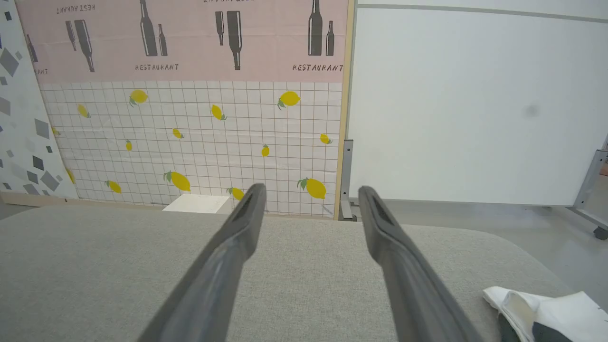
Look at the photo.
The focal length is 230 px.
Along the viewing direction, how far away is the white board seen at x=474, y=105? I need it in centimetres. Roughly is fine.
Approximately 95 centimetres.
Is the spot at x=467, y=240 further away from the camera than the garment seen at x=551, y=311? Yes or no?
Yes.
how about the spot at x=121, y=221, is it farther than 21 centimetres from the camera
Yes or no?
Yes.
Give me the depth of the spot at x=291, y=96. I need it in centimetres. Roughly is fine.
Approximately 85 centimetres.
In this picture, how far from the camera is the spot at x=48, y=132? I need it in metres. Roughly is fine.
Approximately 1.00 metres.
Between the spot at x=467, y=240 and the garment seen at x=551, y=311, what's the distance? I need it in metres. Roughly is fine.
Approximately 0.20 metres.
